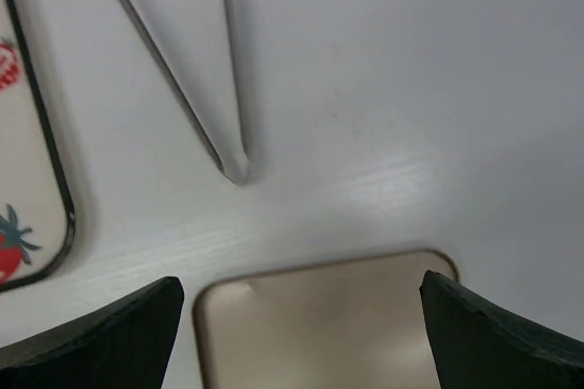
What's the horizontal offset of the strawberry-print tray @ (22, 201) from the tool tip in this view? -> 20.7 cm left
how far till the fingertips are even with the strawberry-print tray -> approx. 12.9 cm
